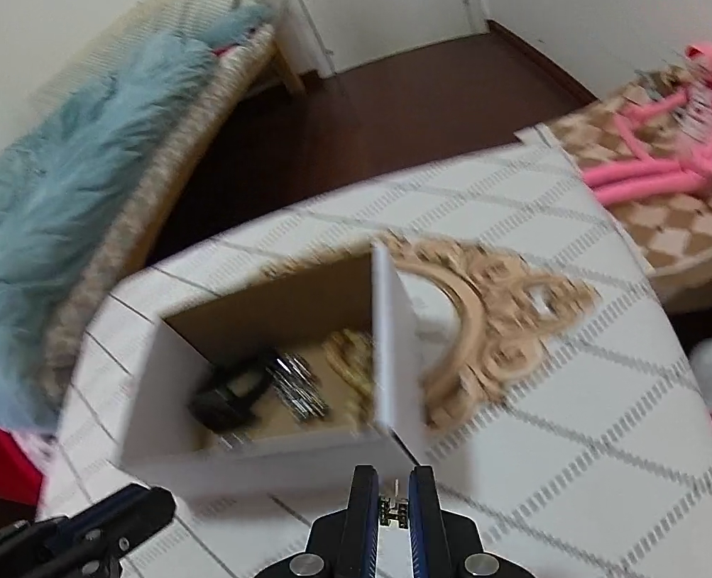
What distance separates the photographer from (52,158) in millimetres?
1508

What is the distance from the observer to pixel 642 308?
0.237 m

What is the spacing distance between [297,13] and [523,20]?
1125 millimetres

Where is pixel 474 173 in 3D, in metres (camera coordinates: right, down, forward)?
(0.107, -0.111, 0.390)

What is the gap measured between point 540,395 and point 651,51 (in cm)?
92.4

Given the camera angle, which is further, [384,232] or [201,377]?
[384,232]

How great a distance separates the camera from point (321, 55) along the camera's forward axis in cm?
215.3

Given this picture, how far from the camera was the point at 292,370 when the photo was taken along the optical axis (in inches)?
11.74

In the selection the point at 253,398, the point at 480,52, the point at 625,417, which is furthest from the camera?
the point at 480,52

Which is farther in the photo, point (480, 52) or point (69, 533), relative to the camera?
point (480, 52)

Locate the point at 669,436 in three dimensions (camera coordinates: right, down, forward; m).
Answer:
(0.167, 0.072, 0.181)

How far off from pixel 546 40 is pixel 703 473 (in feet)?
5.423

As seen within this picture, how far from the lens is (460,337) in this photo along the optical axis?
27.7 centimetres

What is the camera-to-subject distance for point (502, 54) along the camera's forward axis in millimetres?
1742

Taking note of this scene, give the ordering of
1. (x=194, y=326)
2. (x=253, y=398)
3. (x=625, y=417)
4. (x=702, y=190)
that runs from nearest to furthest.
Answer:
(x=625, y=417), (x=253, y=398), (x=194, y=326), (x=702, y=190)

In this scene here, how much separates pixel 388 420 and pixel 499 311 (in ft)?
0.447

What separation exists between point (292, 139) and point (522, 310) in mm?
1675

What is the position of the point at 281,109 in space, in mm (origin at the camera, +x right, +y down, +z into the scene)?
(-393, -942, 2127)

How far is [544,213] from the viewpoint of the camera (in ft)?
1.067

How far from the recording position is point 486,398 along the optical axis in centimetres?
24.0

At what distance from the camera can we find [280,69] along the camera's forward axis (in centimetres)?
208.4

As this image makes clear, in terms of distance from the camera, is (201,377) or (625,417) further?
(201,377)

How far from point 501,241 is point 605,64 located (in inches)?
41.16
